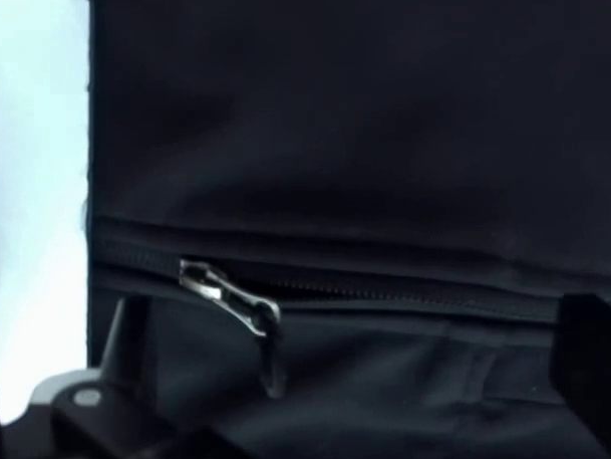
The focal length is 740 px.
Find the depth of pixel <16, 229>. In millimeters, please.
~180 millimeters
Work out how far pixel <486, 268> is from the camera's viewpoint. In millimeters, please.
~191 millimeters
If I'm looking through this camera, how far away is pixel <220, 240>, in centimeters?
~18.5 centimeters
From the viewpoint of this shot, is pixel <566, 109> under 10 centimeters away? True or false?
false
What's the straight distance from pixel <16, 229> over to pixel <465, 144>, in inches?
~4.4 inches
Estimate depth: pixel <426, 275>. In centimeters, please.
~19.0 centimeters
